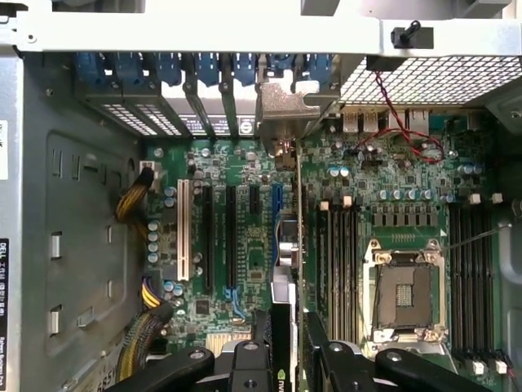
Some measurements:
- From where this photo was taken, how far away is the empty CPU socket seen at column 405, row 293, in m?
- 0.291 m
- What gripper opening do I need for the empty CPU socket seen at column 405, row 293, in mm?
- 52 mm
